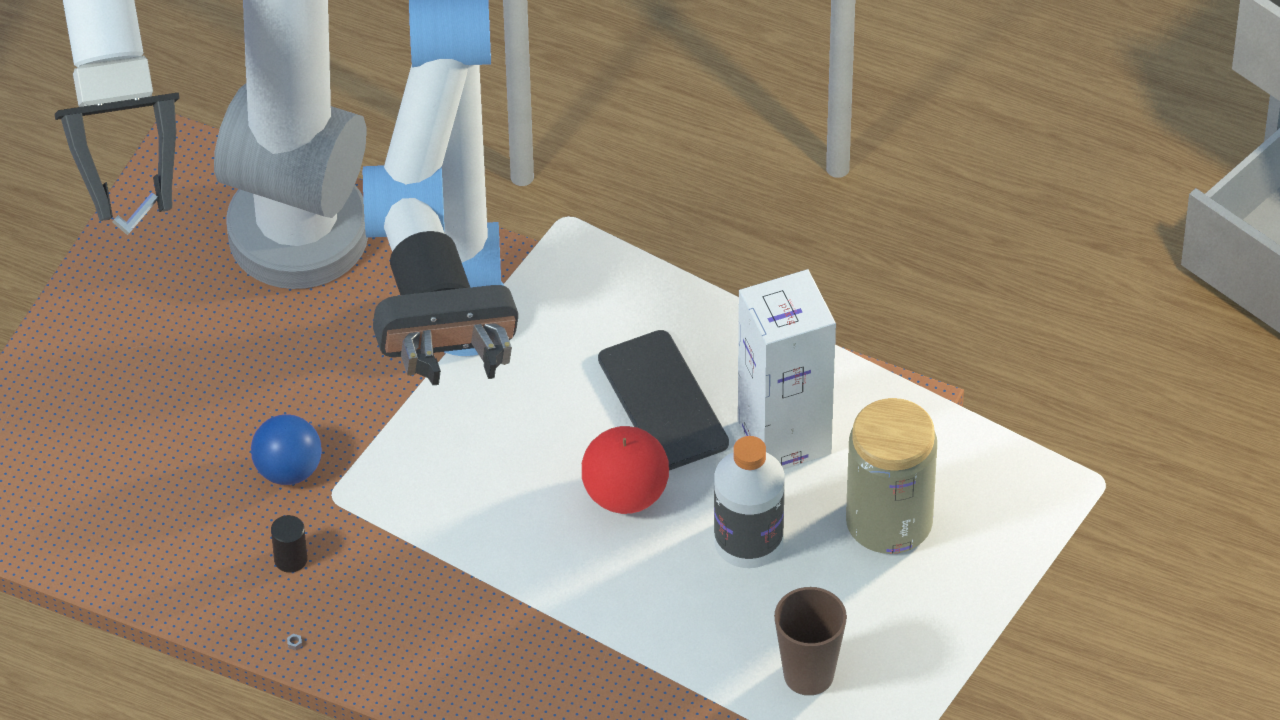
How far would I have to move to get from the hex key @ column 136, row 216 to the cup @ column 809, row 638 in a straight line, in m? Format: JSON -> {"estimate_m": 0.73}
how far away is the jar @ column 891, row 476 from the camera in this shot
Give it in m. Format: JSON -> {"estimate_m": 4.89}
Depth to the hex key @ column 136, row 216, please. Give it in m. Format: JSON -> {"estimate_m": 4.78}
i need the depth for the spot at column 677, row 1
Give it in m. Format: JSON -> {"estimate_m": 6.59}
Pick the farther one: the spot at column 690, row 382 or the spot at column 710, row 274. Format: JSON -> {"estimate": "spot at column 710, row 274"}
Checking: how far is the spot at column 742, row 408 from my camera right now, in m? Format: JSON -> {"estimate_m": 5.06}
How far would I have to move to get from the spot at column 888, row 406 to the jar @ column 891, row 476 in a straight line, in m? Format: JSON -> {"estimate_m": 0.07}
